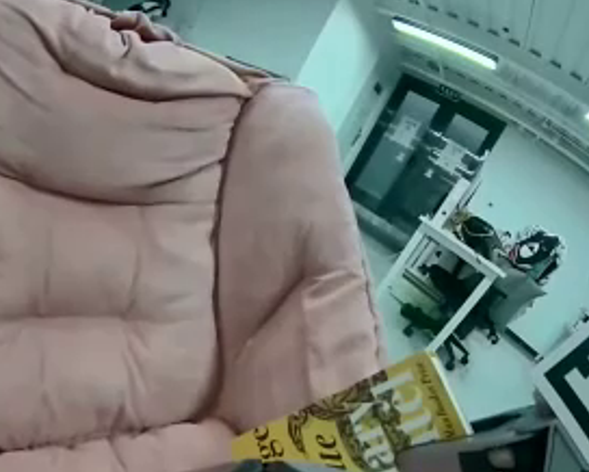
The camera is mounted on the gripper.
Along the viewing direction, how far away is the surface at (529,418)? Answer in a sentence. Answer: Relative to the camera, the surface at (529,418) sits at a depth of 0.18 m.
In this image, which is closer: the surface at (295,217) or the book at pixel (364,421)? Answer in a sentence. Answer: In this photo, of the surface at (295,217) and the book at pixel (364,421), the one closer to the camera is the book at pixel (364,421).
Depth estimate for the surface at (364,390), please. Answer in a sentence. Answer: The surface at (364,390) sits 0.26 m from the camera.
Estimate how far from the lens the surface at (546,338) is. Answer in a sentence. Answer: The surface at (546,338) has a depth from the camera of 4.09 m.
